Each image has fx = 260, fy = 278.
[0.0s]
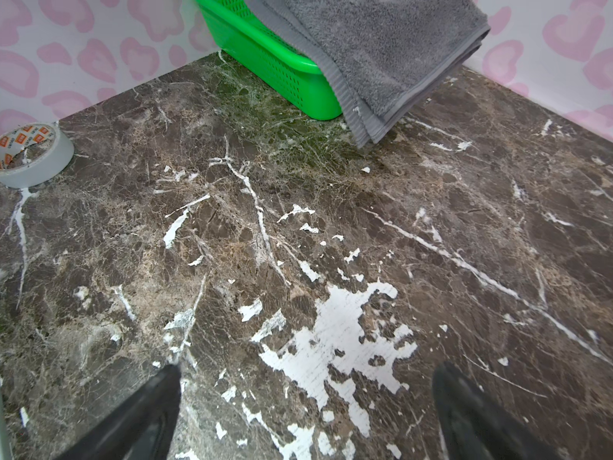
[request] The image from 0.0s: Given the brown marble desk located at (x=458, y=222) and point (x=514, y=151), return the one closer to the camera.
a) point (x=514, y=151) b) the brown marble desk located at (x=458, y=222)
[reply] b
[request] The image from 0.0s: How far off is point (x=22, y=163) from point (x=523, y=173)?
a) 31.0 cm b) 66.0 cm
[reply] b
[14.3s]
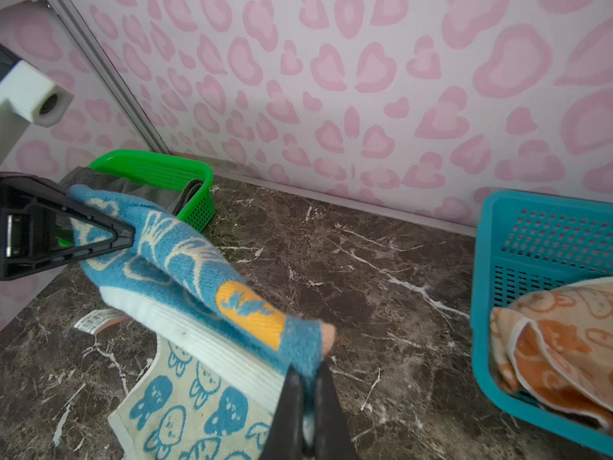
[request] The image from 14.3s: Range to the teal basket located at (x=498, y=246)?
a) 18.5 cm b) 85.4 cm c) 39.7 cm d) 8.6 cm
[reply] c
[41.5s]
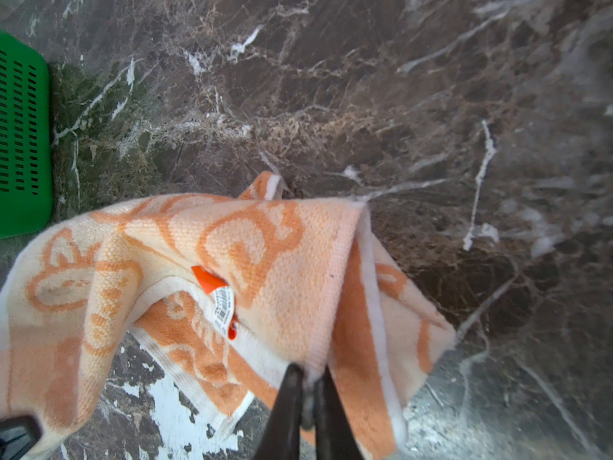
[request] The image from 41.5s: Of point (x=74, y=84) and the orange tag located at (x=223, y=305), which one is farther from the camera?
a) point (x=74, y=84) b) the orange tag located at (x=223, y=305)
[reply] a
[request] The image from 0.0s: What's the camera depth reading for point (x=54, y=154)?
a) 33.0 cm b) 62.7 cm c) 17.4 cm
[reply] a
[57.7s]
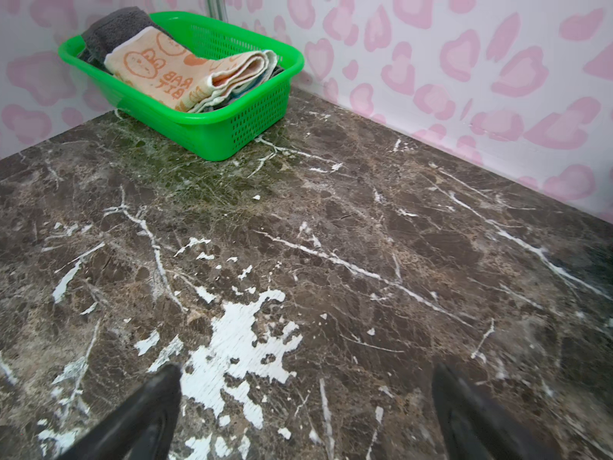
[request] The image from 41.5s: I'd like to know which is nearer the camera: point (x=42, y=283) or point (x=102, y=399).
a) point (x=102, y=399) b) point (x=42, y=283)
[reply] b
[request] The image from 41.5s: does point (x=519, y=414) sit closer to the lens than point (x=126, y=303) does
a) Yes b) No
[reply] a
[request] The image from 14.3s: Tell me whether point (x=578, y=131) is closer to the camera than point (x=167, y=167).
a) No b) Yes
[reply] b
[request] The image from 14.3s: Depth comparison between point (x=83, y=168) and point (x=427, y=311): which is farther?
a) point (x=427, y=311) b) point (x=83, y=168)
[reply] b
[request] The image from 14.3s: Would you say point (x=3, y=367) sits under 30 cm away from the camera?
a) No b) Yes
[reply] a
